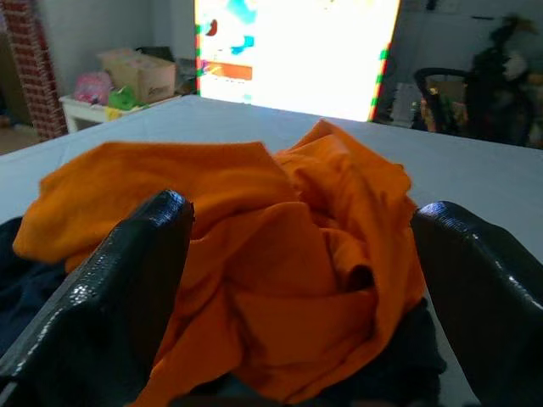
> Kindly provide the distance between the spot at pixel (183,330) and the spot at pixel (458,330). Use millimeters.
103
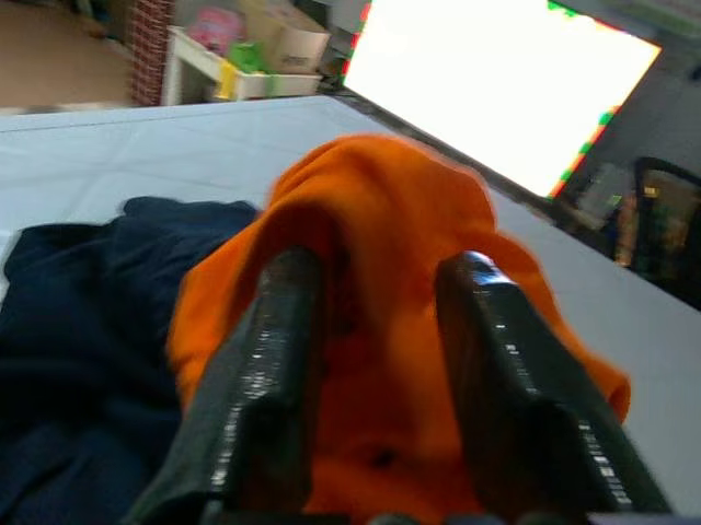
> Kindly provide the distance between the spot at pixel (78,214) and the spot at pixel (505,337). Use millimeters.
335
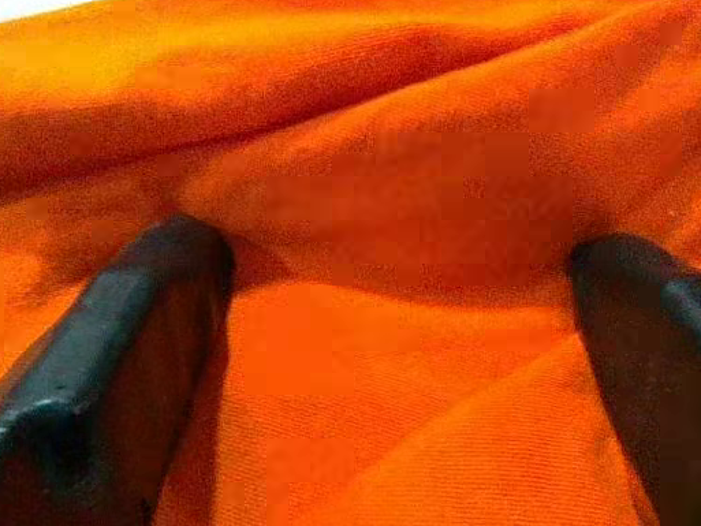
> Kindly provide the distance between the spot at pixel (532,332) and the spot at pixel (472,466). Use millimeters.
27
